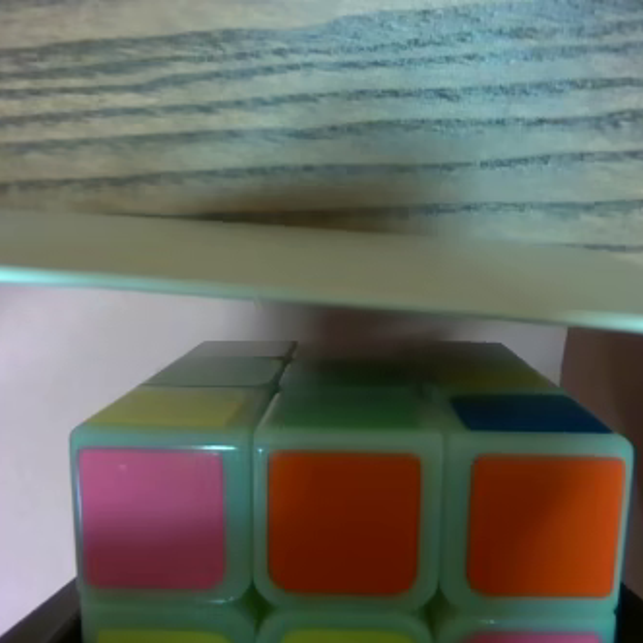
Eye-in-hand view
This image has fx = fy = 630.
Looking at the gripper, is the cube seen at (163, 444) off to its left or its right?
left
